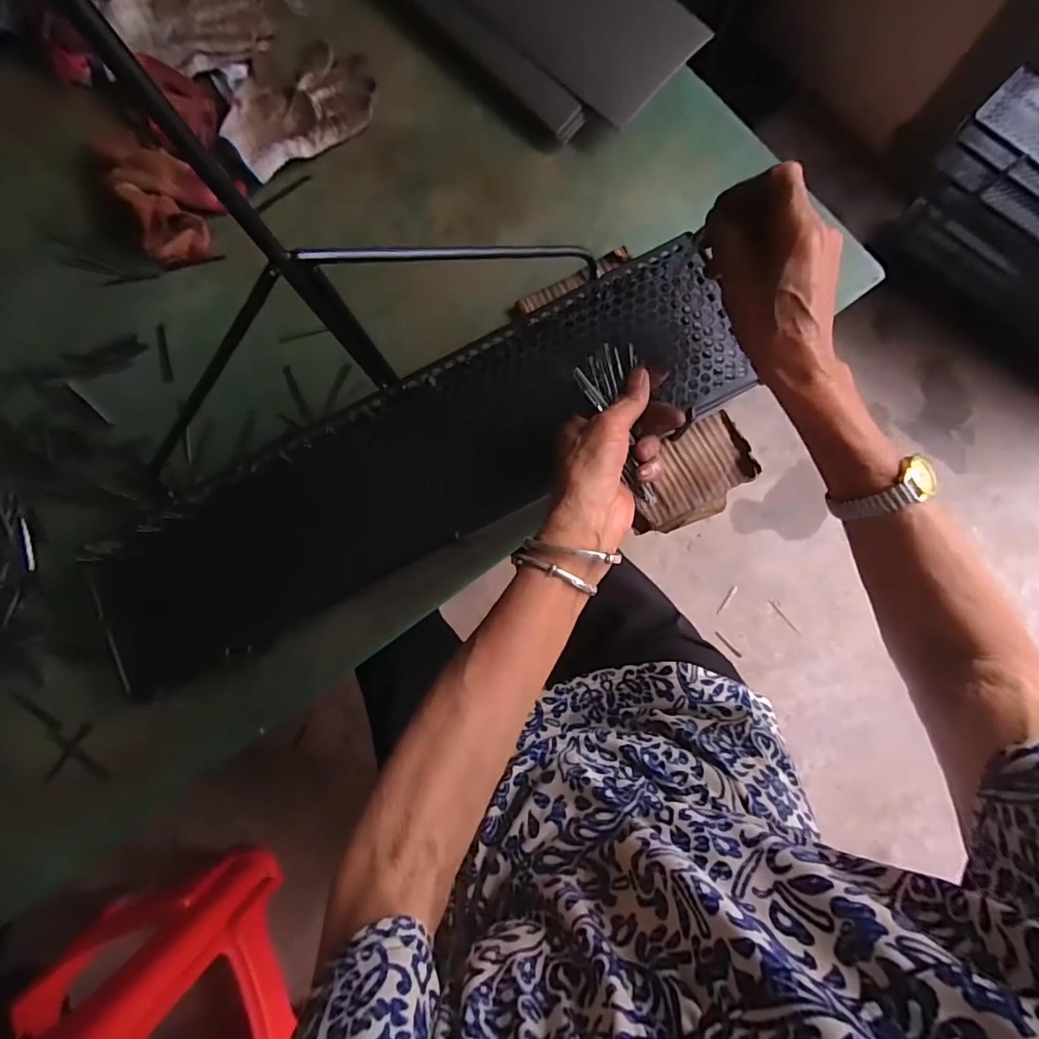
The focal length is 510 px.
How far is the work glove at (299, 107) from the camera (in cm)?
53.4
